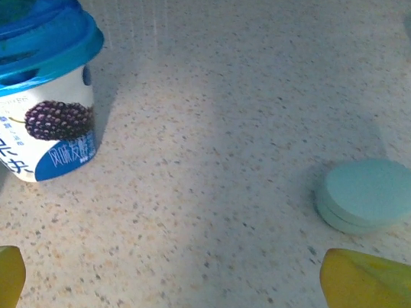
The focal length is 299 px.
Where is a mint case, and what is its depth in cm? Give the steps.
Location: (366, 194)
Edge pixels: (362, 160), (362, 233)
Size in pixels = 233 - 160 = 73 px
Real size ≈ 4.6 cm
Depth = focal length * real size / size in pixels = 299 * 4.6 / 73 = 18.8 cm
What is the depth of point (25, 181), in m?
0.212
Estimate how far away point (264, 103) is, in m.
0.264
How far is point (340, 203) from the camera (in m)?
0.170
